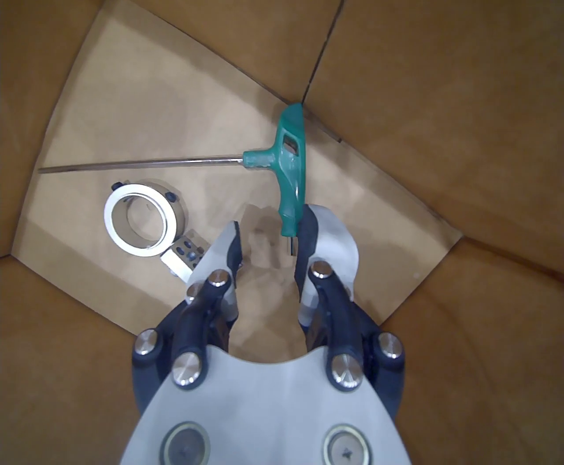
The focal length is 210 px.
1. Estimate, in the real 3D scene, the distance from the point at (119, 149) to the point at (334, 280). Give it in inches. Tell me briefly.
Roughly 6.2 in.
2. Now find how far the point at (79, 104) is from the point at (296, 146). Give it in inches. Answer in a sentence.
It's about 5.8 in.
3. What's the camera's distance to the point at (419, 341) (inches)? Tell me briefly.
Estimated at 4.9 in.
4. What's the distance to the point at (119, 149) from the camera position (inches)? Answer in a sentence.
I'd say 5.4 in.
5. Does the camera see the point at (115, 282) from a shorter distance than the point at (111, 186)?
No
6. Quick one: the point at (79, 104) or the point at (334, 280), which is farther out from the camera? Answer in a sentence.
I'd go with the point at (79, 104).
